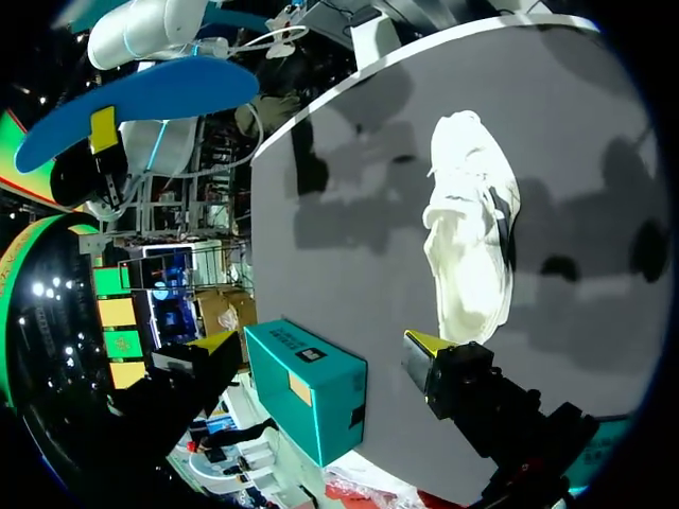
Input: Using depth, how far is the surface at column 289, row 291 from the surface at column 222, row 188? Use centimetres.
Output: About 203.9 cm.
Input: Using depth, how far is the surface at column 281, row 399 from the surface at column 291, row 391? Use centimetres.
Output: About 5.3 cm.
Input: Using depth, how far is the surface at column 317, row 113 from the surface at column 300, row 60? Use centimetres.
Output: About 227.1 cm.
